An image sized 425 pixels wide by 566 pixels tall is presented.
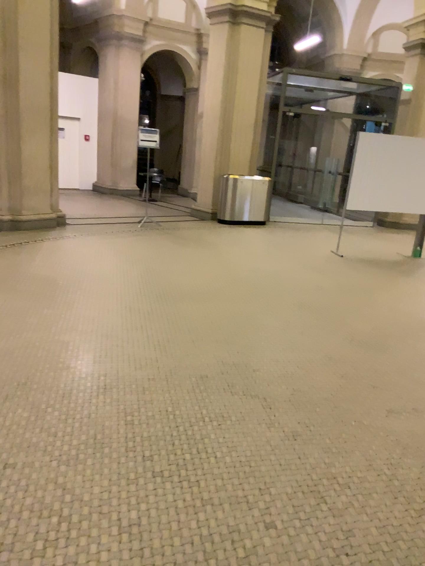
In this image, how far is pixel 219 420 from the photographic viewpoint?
2.65 meters

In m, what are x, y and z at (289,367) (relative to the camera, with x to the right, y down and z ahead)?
(0.57, 0.66, 3.40)

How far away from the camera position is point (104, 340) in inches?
139

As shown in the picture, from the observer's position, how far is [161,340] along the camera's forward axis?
3.62 m

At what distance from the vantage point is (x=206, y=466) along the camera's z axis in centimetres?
224

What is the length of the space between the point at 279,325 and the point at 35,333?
2046 mm

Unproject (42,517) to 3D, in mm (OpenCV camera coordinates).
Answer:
(-676, 959, 1862)

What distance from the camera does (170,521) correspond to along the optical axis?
6.22 feet

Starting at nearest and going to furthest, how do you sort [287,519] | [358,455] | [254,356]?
[287,519] → [358,455] → [254,356]

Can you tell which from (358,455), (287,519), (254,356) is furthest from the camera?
(254,356)

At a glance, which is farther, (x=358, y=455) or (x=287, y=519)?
(x=358, y=455)

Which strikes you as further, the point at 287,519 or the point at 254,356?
the point at 254,356

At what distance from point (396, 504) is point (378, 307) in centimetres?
310

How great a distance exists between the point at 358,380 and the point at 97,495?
2.01 metres

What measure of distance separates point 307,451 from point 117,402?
3.62 ft

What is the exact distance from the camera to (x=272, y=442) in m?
2.49

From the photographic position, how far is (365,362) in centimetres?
360

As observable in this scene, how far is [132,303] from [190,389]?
63.8 inches

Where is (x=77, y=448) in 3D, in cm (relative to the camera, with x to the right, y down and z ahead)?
(-66, 84, 229)

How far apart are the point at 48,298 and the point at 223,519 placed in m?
2.96

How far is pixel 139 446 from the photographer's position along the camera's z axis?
2346mm

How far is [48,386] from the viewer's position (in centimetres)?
282
